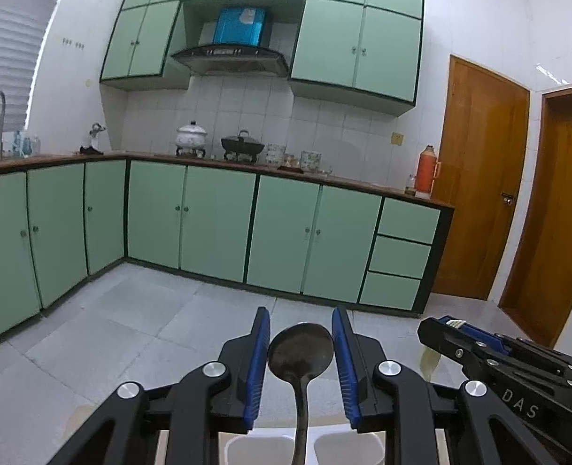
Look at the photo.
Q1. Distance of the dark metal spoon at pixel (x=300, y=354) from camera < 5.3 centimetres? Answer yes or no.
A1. no

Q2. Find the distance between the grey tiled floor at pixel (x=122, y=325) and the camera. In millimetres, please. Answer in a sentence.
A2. The estimated depth of the grey tiled floor at pixel (x=122, y=325) from the camera is 1216 millimetres.

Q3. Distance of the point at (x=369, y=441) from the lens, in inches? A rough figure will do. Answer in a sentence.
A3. The point at (x=369, y=441) is at a depth of 9 inches.

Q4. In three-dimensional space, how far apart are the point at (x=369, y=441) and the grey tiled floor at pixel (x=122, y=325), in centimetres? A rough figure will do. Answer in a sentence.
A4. Between the point at (x=369, y=441) and the grey tiled floor at pixel (x=122, y=325), the distance is 136 centimetres.

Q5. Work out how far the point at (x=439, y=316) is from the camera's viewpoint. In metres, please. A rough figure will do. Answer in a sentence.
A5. The distance between the lens and the point at (x=439, y=316) is 1.79 metres.

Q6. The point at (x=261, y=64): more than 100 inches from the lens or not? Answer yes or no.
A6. no

